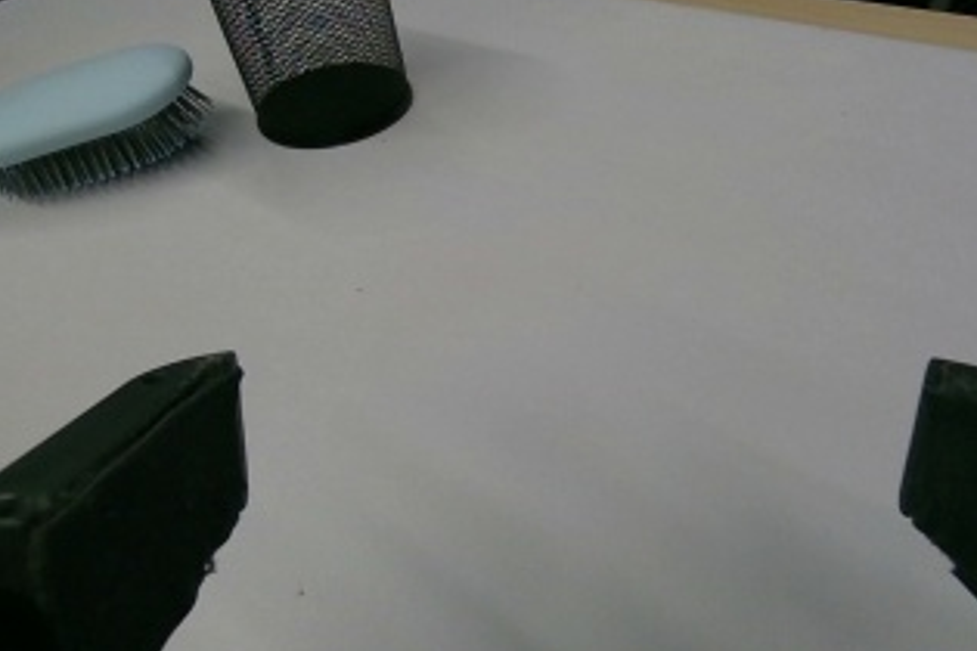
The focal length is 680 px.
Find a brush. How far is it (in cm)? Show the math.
Pixel: (97, 119)
Opposite edges: (8, 88), (44, 197)
Size in pixels = √((44 − 8)² + (197 − 88)²) = 115 px
Actual size ≈ 5.3 cm
Depth = focal length × actual size / size in pixels = 680 × 5.3 / 115 = 31.3 cm
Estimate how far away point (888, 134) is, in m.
0.287
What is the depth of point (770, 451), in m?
0.188
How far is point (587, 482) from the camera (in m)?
0.189
